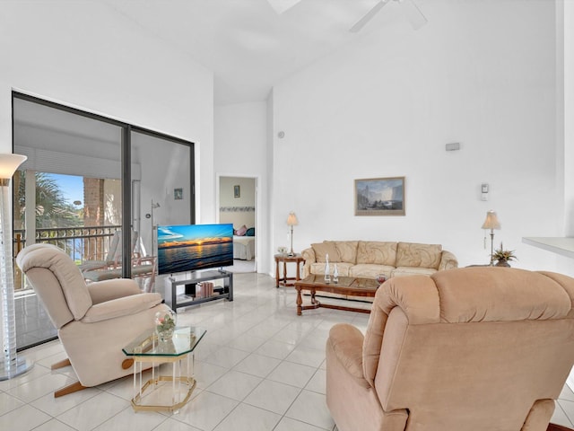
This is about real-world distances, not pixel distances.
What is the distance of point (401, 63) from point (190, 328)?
549 centimetres

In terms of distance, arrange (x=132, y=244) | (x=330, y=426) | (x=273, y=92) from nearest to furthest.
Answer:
(x=330, y=426) < (x=132, y=244) < (x=273, y=92)

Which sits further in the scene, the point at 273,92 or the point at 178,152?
the point at 273,92

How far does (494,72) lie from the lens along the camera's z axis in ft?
15.7

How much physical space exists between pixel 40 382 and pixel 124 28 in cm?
401

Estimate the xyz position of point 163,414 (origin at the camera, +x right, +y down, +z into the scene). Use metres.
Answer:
(-0.81, 1.31, 2.00)

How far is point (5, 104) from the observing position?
2.79m

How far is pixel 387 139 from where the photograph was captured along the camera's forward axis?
5.53 metres

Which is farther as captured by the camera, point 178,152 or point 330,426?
point 178,152

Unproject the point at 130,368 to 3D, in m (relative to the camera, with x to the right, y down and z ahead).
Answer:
(-1.24, 1.21, 2.40)

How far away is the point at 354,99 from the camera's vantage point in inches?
227

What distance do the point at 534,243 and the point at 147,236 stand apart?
14.4 feet

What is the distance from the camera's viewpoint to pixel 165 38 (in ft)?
14.5

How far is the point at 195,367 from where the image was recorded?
2615 millimetres

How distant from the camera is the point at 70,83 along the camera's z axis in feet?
10.8

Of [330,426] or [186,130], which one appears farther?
[186,130]

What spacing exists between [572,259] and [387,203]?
3234 mm

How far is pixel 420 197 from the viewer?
5285 mm

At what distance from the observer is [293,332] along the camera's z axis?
3.41 metres

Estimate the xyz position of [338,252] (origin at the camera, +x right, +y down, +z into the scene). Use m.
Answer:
(0.91, 0.66, 5.37)

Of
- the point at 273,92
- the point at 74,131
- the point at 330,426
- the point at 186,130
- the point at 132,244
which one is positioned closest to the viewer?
the point at 330,426

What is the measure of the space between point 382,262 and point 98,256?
13.7 feet

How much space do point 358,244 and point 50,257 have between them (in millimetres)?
4424
